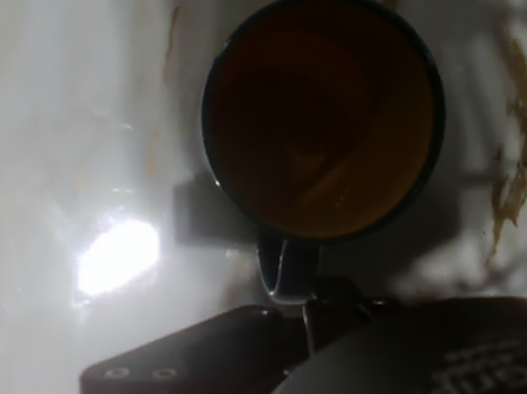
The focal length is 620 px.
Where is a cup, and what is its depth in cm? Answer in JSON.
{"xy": [322, 101], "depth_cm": 30.2}
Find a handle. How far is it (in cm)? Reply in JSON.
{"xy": [289, 260], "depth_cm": 21.8}
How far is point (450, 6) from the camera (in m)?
0.315
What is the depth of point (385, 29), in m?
0.215
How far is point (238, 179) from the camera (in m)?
0.298
